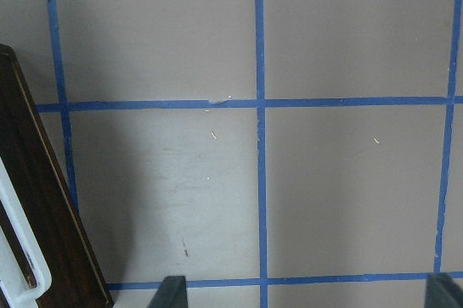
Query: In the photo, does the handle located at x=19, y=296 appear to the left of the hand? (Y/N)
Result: Y
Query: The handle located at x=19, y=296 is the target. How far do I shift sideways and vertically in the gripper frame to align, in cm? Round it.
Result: 24 cm to the left / 10 cm down
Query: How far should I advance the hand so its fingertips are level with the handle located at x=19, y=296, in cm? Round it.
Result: 17 cm
